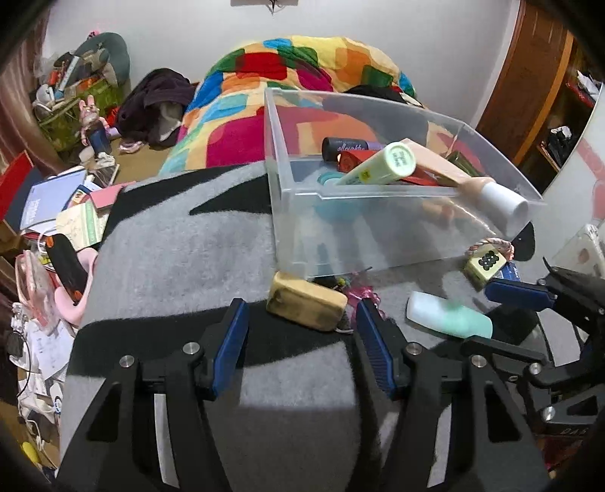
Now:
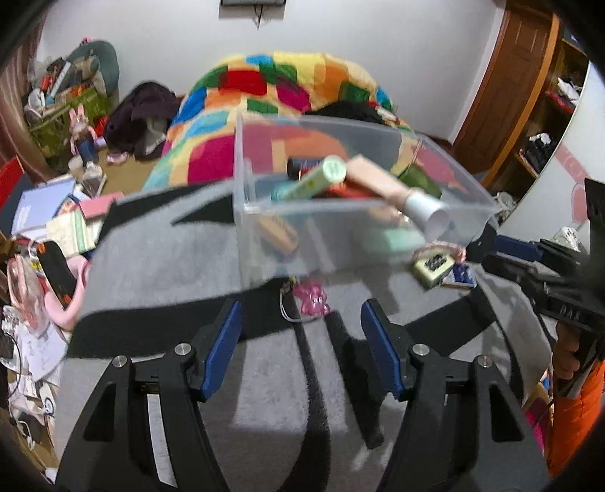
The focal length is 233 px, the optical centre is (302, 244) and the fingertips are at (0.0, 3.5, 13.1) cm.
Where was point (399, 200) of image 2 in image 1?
[475, 188]
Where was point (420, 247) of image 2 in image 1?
[476, 243]
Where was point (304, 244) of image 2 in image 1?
[355, 236]
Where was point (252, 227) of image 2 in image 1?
[300, 212]
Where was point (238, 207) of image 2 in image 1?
[288, 188]
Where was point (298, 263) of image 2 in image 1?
[348, 259]
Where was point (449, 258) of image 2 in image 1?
[501, 256]
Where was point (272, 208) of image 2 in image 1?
[329, 190]
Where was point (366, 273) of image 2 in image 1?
[418, 271]
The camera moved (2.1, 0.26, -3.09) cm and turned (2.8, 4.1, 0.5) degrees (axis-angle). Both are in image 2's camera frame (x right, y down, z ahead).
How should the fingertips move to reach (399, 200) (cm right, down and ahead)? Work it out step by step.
In image 1: (475, 188)
Lens distortion: too large to triangulate
Depth ≈ 13.0 cm
Right of the camera ≈ 5.8 cm
Down from the camera ≈ -2.7 cm
Offset = (right, down, depth) - fingertips = (5.8, -2.7, 13.0) - (0.0, 3.5, 13.1) = (5.8, -6.2, -0.1) cm
Would closing now pinch that exact spot? no
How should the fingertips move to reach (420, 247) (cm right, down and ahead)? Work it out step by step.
In image 1: (476, 243)
Lens distortion: too large to triangulate
Depth ≈ 18.4 cm
Right of the camera ≈ 10.3 cm
Down from the camera ≈ 0.3 cm
Offset = (right, down, depth) - fingertips = (10.3, 0.3, 18.4) - (0.0, 3.5, 13.1) = (10.3, -3.2, 5.3) cm
Would closing now pinch that exact spot? no
